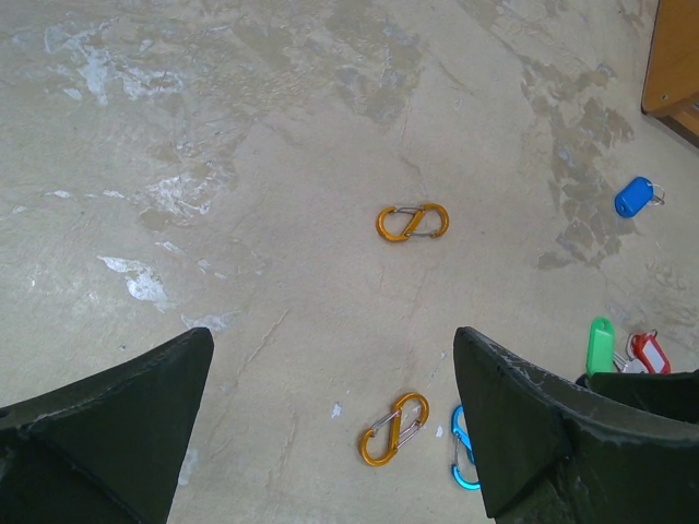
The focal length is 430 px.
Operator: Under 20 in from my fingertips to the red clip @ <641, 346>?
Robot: yes
